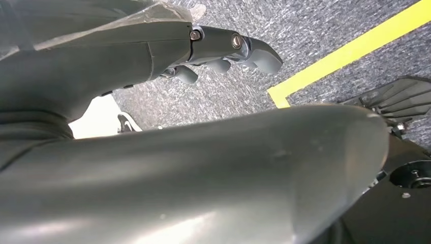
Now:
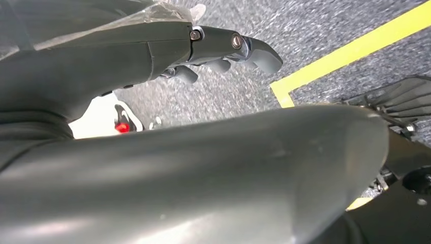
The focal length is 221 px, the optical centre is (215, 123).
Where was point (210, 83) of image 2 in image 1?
[210, 90]
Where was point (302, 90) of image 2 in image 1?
[298, 94]
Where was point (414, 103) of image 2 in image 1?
[408, 103]
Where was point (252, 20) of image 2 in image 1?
[247, 28]
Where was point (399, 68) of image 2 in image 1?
[391, 70]
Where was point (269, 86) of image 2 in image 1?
[267, 92]
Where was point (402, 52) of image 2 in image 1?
[393, 54]
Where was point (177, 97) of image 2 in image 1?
[178, 105]
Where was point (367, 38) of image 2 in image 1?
[357, 42]
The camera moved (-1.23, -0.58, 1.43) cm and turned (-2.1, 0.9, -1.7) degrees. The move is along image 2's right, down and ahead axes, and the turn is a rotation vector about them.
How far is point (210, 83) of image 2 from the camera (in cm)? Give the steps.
In image 1: (210, 90)
Lens distortion: small
With the camera's turn undone = (210, 90) rotated by (2.1, -0.9, 1.7) degrees = (208, 81)
Shift in x = 208 − 210 = -2 px, too small to triangulate
Estimated depth ≈ 87.8 cm
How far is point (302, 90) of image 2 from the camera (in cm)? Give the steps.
In image 1: (298, 94)
Lens distortion: small
With the camera's turn undone = (298, 94) rotated by (2.1, -0.9, 1.7) degrees = (295, 88)
Shift in x = 295 − 302 = -7 px, too small to triangulate
Estimated depth ≈ 65.4 cm
